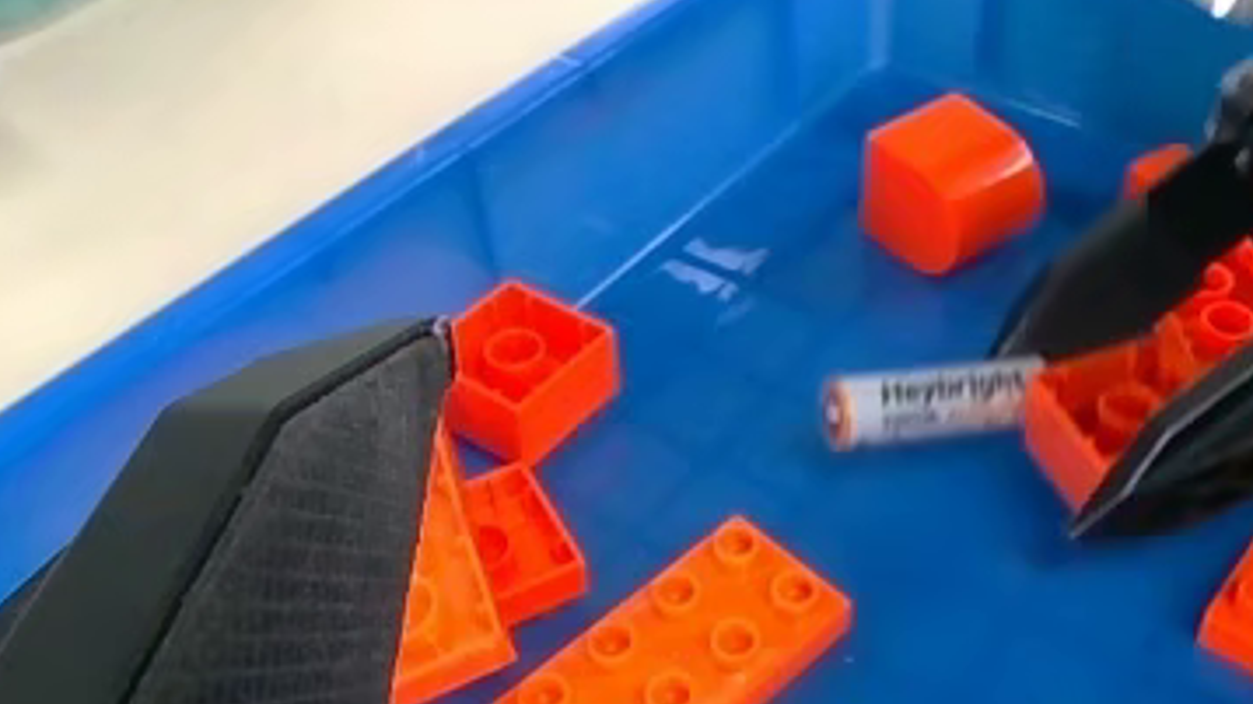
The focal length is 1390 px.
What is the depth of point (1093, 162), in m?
0.365
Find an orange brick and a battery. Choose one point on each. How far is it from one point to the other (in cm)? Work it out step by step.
Orange brick: at (649, 691), depth ≈ 22.5 cm
Battery: at (922, 404), depth ≈ 27.7 cm
Offset in the image plane ≈ 6.4 cm
Depth offset = 27.7 - 22.5 = 5.2 cm
Straight-line distance = sqrt(offset in the image plane^2 + depth offset^2) = sqrt(6.4^2 + 5.2^2) = 8.2 cm
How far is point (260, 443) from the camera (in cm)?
7.2
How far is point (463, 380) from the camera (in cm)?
26.5
